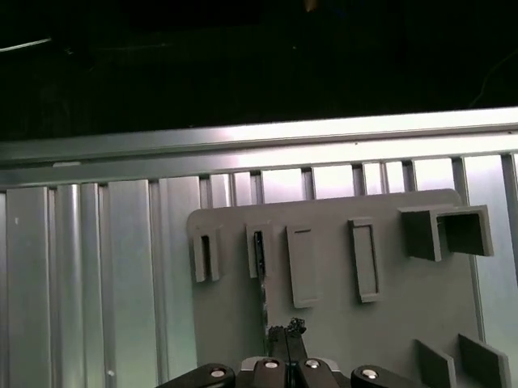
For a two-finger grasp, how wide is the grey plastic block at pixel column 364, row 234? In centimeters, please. I'd put it at 1.6cm.
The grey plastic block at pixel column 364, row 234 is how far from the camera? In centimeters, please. Approximately 23.1cm.
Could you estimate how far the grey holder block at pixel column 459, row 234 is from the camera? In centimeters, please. Roughly 22.6cm from the viewpoint.
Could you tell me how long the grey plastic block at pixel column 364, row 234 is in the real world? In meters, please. 0.060m.
